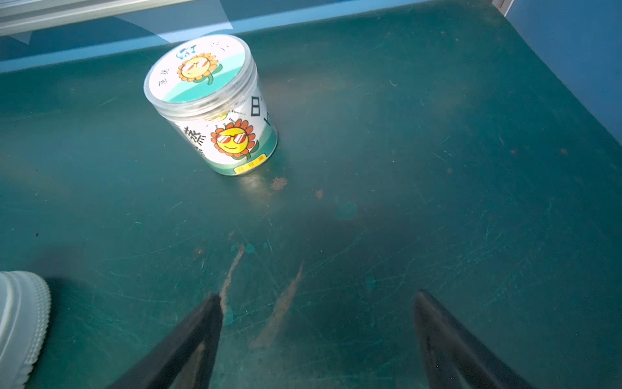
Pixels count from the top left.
The gripper should point straight at the sunflower-label jar at <209, 104>. How far must it move in each in-plane direction? (in mm)
Answer:
left: 71 and up: 61
Along the approach direction, how far is the sunflower-label jar at <209, 104> past the fingertips? (in mm) Leave out the unit.
Answer:
98
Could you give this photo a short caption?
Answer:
Sunflower jar on a scuffed green surface
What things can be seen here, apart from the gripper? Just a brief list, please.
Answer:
Sunflower-decorated jar, part of a white ridged object, dark green surface
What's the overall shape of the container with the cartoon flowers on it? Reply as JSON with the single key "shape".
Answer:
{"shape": "cylinder"}
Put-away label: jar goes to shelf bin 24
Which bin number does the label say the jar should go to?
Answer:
Bin 24
